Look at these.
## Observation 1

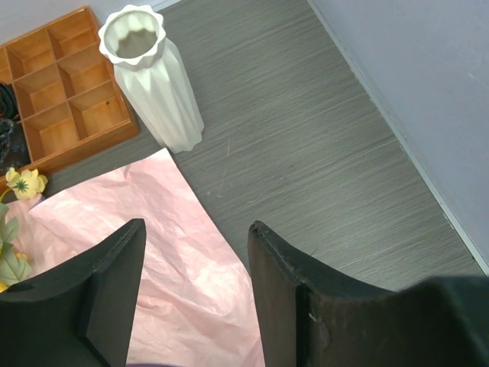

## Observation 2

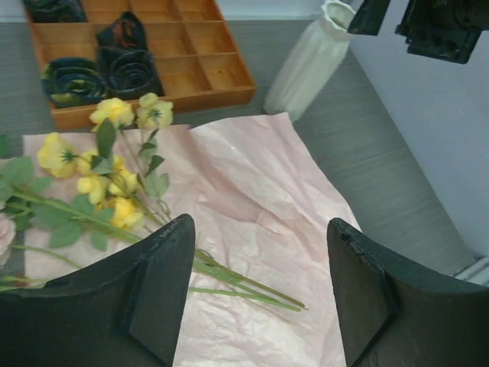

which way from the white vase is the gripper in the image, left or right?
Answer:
Left.
